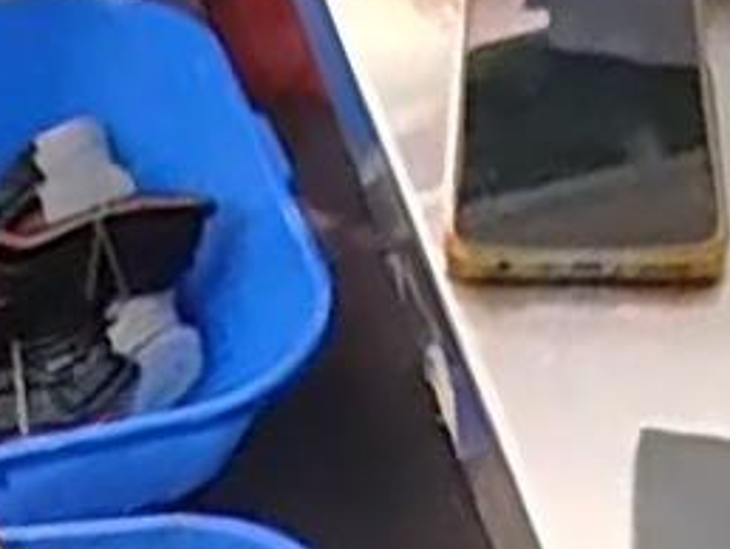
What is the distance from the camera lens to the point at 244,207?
1433 mm

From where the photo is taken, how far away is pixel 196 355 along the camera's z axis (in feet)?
4.844

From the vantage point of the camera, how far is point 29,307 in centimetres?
144.3

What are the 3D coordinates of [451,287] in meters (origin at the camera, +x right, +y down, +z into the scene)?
(0.023, 0.003, 0.504)

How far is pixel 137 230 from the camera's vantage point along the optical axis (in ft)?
4.742

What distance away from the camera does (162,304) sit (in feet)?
4.803

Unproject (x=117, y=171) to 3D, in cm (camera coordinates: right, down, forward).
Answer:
(-19.9, -8.4, 157.3)

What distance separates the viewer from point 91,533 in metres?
1.180

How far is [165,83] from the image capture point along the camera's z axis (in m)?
1.573

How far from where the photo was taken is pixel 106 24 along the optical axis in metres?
1.589

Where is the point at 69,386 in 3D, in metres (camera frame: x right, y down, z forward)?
(-0.219, 0.082, 1.459)

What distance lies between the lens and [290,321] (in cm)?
147.1
